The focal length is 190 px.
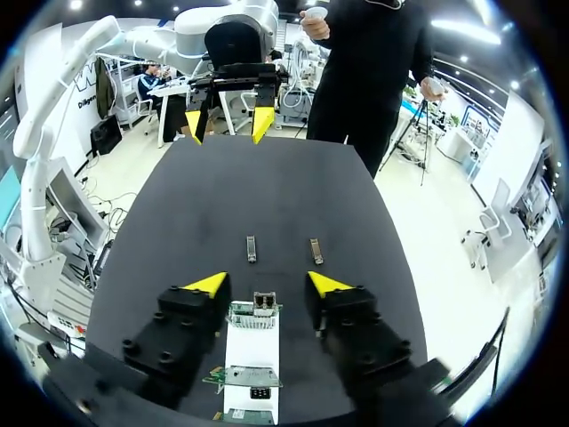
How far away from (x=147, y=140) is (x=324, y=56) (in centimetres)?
276.6

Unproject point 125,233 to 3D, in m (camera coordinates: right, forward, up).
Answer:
(-0.348, 0.339, -0.060)

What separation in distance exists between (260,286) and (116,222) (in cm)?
165.0

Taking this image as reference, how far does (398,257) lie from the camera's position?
33.6 cm

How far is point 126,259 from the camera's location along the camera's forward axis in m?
0.297

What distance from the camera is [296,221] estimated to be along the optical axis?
15.51 inches

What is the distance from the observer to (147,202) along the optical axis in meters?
0.405

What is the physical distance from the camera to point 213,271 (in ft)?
1.014

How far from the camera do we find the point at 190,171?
489 mm

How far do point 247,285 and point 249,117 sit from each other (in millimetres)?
2520

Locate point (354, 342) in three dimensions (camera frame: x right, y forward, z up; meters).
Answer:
(0.036, 0.062, -0.059)

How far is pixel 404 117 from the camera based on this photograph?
1.671 metres

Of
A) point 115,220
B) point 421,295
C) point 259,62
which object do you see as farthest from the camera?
point 115,220

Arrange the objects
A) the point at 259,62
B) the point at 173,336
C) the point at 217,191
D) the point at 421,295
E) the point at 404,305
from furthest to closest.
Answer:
the point at 421,295 > the point at 217,191 > the point at 404,305 > the point at 259,62 > the point at 173,336

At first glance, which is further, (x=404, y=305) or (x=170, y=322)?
(x=404, y=305)

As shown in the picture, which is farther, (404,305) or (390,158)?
(390,158)

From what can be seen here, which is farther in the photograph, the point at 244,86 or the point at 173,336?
the point at 244,86

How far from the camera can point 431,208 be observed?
1610 mm

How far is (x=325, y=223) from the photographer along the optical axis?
0.393m

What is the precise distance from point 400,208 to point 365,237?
160.1 cm

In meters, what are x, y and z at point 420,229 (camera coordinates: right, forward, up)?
(1.424, 1.408, -0.206)

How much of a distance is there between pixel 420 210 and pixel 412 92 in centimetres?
494.1

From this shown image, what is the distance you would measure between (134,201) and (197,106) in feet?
1.216
